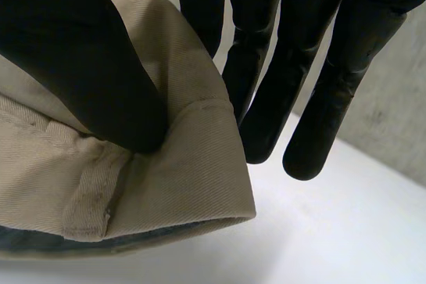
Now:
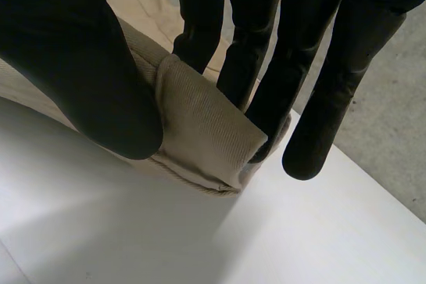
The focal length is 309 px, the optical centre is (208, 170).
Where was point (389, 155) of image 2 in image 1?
[424, 157]
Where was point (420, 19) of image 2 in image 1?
out of view
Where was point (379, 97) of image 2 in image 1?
[403, 106]
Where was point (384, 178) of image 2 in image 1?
[424, 179]
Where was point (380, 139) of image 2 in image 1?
[412, 144]
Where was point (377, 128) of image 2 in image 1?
[407, 134]
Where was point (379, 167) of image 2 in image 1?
[416, 169]
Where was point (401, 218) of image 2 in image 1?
out of view
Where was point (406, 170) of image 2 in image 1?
out of view
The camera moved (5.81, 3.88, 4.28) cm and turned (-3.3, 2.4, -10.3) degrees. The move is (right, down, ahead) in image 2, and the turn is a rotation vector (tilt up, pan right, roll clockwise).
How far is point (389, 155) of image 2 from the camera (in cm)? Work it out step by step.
Same point in image 1: (424, 157)
Lens distortion: small
With the camera's turn undone = (424, 157) rotated by (3.3, -2.4, 10.3) degrees = (406, 177)
Parallax in y = 177 - 155 = 22 px
Pixels from centre = 177 - 170 = 7 px
Depth = (focal length × move down - pixels from centre × move ahead) / parallax = (309 × 3.88 - 7 × 4.28) / 22 = (1198.92 - 29.96) / 22 = 1168.96 / 22 = 53.1 cm
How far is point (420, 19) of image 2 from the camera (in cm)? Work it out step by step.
Same point in image 1: out of view, so can't triangulate
Depth by eye ≈ 46.9 cm
